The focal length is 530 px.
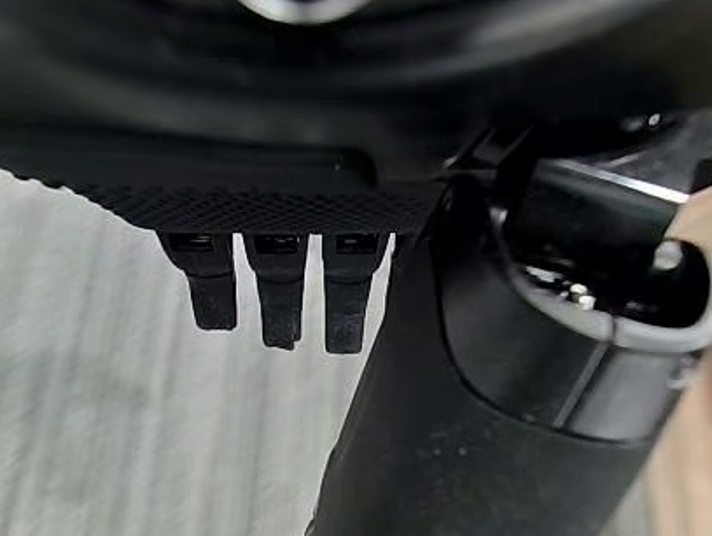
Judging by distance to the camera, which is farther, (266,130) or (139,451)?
(139,451)

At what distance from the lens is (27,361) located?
0.536 metres

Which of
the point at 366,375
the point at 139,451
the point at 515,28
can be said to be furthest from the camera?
the point at 139,451

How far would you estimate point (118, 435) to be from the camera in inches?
21.49

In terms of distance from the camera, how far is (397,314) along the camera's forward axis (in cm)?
6.3

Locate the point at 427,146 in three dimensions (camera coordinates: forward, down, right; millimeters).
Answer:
(58, -12, 7)

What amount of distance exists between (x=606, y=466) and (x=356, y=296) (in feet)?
0.368

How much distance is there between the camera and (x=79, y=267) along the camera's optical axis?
59.6 cm

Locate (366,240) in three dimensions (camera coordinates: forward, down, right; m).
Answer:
(0.127, -0.006, 0.002)

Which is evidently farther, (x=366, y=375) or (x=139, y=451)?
(x=139, y=451)

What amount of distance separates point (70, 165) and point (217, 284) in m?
0.098

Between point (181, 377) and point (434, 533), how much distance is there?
588 millimetres

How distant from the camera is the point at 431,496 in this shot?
5.9cm

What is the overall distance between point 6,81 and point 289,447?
2.043 ft

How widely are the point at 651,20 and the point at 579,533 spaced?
0.051 m

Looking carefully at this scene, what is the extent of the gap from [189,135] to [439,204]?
29mm

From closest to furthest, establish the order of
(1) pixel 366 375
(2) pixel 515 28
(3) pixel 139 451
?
(2) pixel 515 28 → (1) pixel 366 375 → (3) pixel 139 451

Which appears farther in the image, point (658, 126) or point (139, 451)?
point (139, 451)

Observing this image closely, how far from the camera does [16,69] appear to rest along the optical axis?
5.0 cm

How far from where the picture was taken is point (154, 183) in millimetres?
65

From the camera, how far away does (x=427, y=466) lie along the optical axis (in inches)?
2.32

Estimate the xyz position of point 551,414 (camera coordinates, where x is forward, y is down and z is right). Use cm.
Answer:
(5.3, 1.5, 1.9)

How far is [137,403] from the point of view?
0.567 meters
